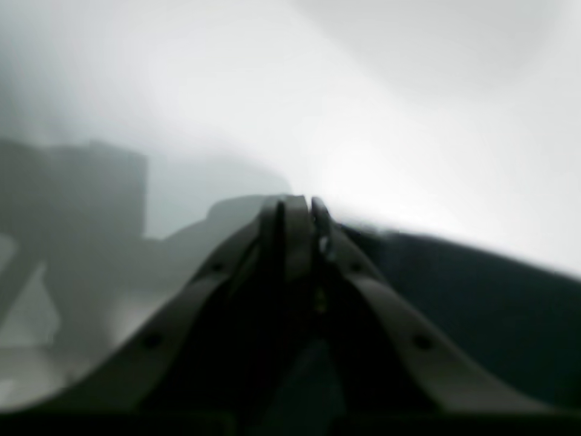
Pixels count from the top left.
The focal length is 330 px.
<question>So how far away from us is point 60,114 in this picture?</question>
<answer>Maybe 10.6 centimeters.</answer>
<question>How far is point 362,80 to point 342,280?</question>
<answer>7.1 centimeters</answer>
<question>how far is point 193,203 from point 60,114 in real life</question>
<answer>roughly 5.1 centimeters</answer>
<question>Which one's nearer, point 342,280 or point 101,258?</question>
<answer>Point 342,280, I think.</answer>
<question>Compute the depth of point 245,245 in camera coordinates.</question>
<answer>Depth: 9.1 centimeters.</answer>
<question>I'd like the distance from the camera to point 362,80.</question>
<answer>Maybe 11.4 centimeters.</answer>
